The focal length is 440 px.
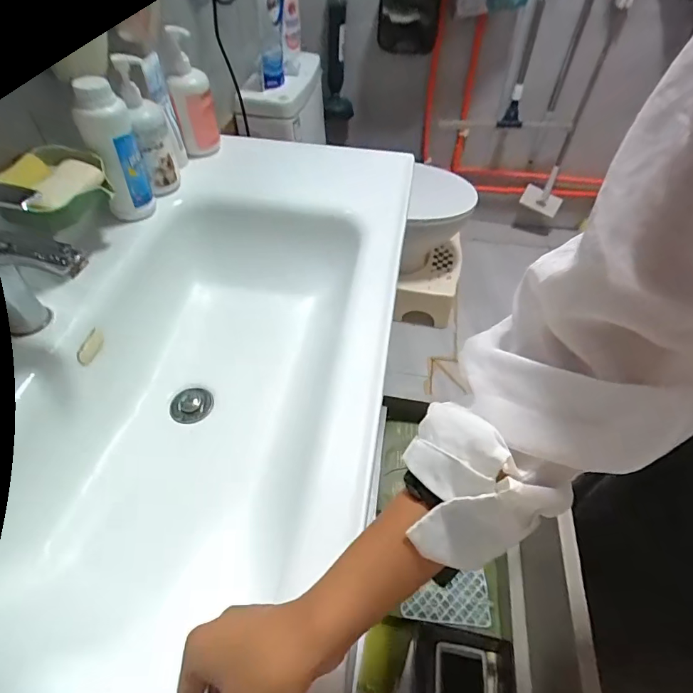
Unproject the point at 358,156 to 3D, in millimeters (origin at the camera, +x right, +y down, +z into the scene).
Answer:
(24, -363, 839)

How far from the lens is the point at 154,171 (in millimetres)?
674

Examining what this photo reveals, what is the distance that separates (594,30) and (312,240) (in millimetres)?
1540

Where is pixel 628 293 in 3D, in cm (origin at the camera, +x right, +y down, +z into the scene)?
(15.0, -2.8, 23.4)

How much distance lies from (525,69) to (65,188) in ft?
5.467

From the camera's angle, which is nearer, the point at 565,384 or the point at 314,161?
the point at 565,384

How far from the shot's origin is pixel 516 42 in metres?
1.549

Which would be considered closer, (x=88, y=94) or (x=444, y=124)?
(x=88, y=94)

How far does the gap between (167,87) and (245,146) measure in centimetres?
15.2

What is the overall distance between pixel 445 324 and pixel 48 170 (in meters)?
1.312

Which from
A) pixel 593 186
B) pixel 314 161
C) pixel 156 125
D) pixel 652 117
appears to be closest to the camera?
pixel 652 117

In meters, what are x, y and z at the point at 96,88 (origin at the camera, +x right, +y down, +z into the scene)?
(-0.307, -0.317, 0.540)

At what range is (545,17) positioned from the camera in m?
1.441

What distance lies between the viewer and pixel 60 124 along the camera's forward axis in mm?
580

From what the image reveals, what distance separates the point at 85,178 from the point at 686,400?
67.0cm

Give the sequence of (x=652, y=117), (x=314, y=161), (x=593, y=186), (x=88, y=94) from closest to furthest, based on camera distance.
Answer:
1. (x=652, y=117)
2. (x=88, y=94)
3. (x=314, y=161)
4. (x=593, y=186)

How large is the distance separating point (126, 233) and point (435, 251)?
113.7cm

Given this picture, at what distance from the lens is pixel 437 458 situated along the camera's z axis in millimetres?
254

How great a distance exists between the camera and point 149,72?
0.650 meters

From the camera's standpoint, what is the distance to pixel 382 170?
0.869 meters

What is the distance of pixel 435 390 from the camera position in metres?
1.413

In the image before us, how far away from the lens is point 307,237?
2.380 ft

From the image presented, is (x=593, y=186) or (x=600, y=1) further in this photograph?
(x=593, y=186)
